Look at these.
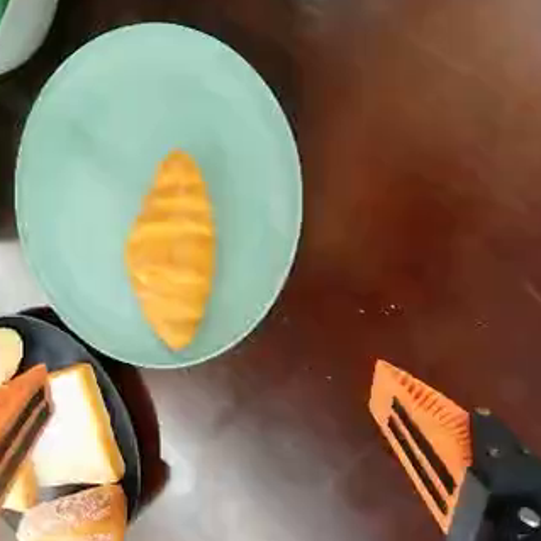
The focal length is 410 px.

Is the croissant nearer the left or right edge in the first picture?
left
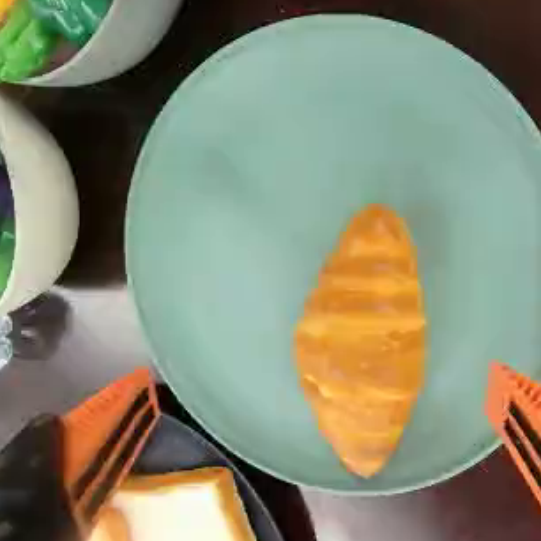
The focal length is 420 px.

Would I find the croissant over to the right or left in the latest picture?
right
